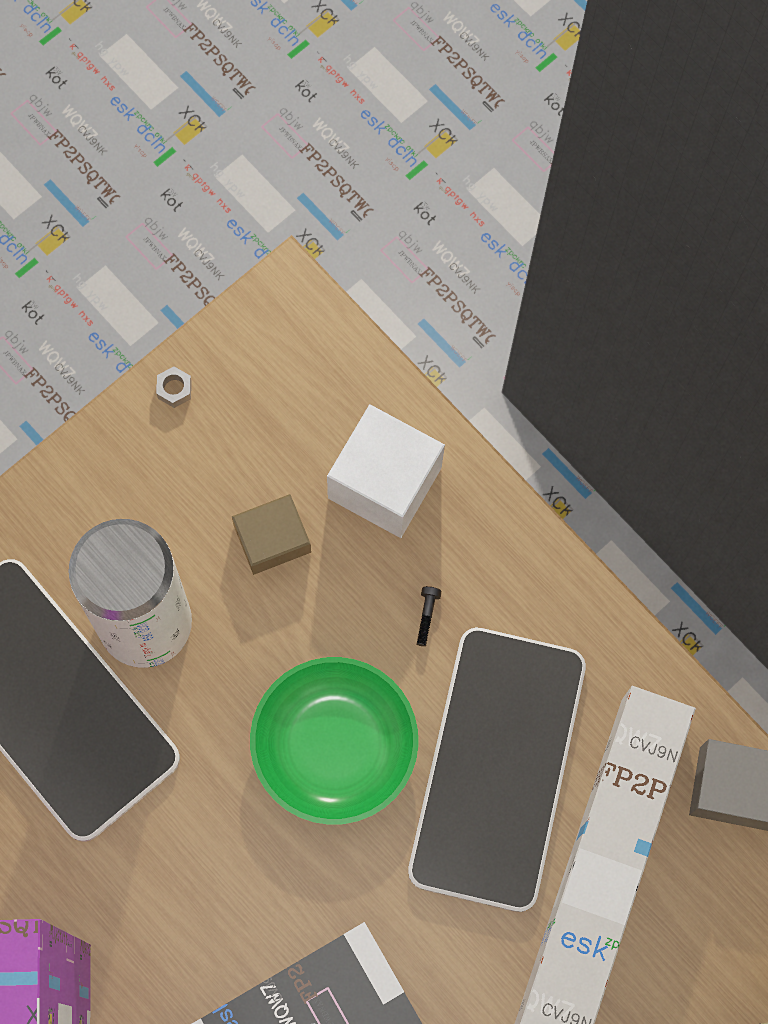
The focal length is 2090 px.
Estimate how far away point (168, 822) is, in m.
1.155
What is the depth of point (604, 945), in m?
1.096
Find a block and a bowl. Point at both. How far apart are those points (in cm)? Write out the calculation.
Block: at (271, 534), depth ≈ 117.5 cm
Bowl: at (334, 740), depth ≈ 116.4 cm
Gap in the image plane ≈ 12.0 cm
Depth gap = 117.5 - 116.4 = 1.1 cm
Total distance = √(gap in the image plane² + depth gap²) = √(12.0² + 1.1²) = 12.1 cm
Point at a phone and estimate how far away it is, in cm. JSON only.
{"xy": [71, 715], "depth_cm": 116.1}
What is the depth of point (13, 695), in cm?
116.3
